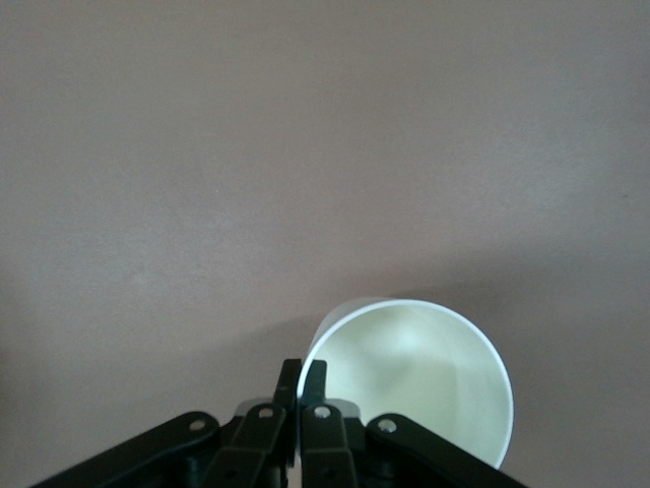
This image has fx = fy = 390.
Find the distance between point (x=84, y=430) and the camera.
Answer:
About 0.27 m
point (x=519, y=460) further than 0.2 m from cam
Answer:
Yes
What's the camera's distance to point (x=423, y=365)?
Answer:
About 0.20 m
